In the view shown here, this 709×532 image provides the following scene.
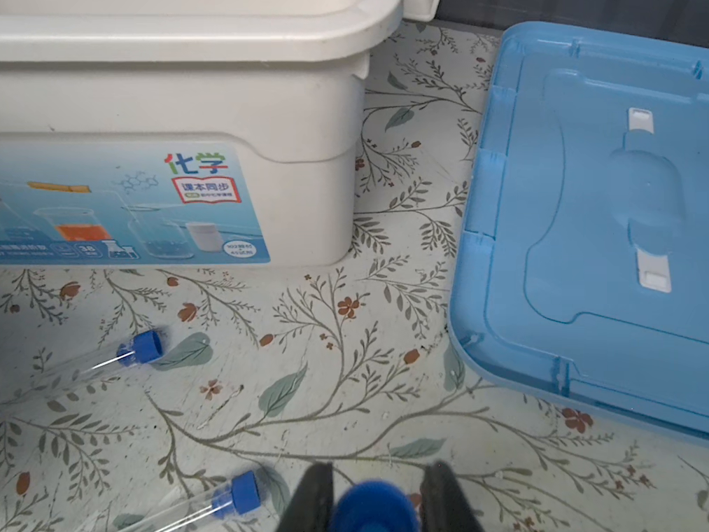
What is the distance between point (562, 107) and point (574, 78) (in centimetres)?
4.3

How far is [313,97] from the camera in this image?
18.0 centimetres

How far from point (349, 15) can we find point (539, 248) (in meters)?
0.205

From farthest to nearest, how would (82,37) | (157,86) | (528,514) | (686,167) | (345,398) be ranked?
(686,167)
(345,398)
(528,514)
(157,86)
(82,37)

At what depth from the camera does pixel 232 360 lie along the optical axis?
277 millimetres

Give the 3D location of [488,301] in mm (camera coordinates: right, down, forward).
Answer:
(81, 19, 282)

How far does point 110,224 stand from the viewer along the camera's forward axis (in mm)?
257

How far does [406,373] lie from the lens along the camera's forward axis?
269mm

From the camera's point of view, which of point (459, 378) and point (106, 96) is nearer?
point (106, 96)

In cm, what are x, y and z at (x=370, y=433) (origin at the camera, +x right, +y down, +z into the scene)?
(0.9, 8.0, 25.4)

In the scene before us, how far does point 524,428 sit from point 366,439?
0.083m

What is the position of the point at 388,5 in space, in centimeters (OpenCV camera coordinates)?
(1.2, -8.4, 15.4)

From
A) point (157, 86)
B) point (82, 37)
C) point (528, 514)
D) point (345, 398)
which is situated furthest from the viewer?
point (345, 398)

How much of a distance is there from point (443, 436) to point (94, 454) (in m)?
0.177

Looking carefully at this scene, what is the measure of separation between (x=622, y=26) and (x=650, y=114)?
13.2 centimetres

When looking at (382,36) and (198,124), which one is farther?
(198,124)

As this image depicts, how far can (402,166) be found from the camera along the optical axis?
0.349 metres

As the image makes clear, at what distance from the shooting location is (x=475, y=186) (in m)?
0.327

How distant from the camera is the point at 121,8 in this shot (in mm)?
356

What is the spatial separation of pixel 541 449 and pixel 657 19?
405 mm

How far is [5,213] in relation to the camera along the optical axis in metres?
0.250

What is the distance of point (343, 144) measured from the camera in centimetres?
20.9

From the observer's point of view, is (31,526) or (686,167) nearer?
(31,526)
